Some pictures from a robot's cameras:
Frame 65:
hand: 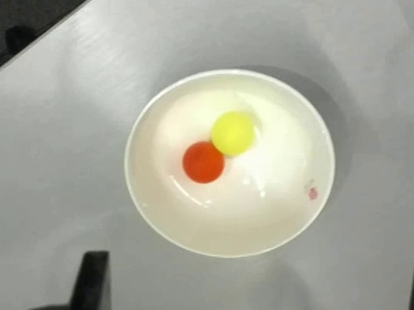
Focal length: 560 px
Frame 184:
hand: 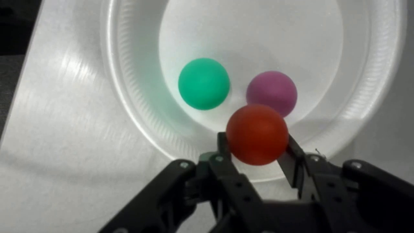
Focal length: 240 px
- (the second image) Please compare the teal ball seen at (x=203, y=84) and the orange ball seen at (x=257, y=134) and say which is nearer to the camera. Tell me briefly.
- Should be the orange ball.
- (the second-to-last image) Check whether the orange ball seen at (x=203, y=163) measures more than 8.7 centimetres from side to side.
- No
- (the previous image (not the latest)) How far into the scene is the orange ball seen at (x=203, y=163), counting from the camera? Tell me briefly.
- Depth: 51.3 centimetres.
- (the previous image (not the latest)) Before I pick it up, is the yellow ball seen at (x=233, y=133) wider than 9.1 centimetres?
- No
